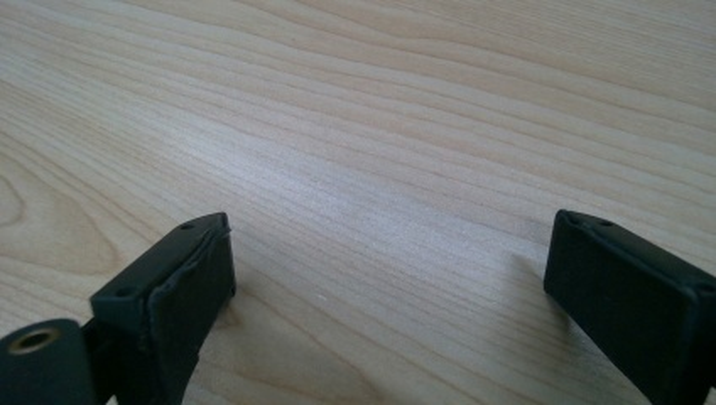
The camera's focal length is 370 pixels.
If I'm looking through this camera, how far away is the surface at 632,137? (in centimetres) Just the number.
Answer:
12.4
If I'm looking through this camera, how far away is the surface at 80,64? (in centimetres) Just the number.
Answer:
14.2
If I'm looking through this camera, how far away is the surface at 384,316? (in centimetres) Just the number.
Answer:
9.8
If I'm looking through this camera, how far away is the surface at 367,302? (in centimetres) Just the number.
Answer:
9.9
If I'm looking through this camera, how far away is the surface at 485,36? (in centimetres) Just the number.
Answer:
14.8
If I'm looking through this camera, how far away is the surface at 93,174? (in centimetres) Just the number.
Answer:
11.9
